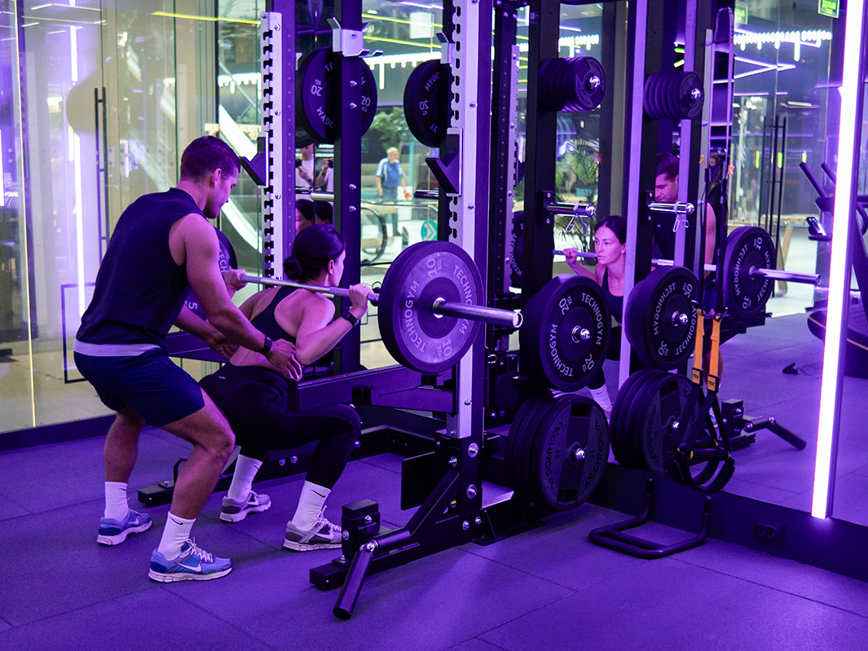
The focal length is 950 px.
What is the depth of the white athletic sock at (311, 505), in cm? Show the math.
Endpoints: (318, 484), (301, 530)
Real size ≈ 18.2 cm
Apparent size = √((318 - 301)² + (530 - 484)²) = 49 px
Depth = focal length · real size / apparent size = 950 · 18.2 / 49 = 352.9 cm
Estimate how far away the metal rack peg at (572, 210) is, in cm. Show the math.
Endpoints: (543, 207), (595, 210)
Real size ≈ 20.1 cm
Apparent size = √((595 - 543)² + (210 - 207)²) = 52 px
Depth = focal length · real size / apparent size = 950 · 20.1 / 52 = 367.2 cm
